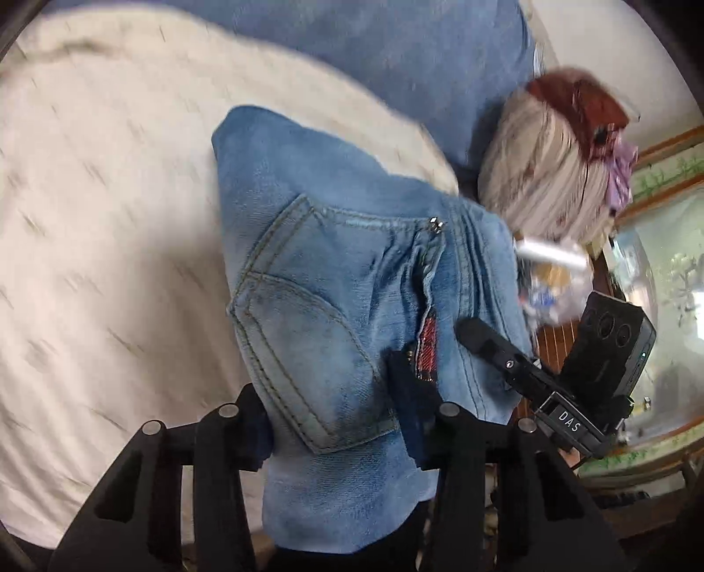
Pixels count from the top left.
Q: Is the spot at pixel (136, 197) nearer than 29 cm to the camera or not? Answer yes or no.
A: Yes.
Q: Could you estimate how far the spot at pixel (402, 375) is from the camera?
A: In camera coordinates, the spot at pixel (402, 375) has a depth of 10.2 cm.
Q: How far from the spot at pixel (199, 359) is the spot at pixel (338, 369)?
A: The spot at pixel (338, 369) and the spot at pixel (199, 359) are 8.1 cm apart.
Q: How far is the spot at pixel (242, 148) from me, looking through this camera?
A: The range from the camera to the spot at pixel (242, 148) is 12.9 cm.
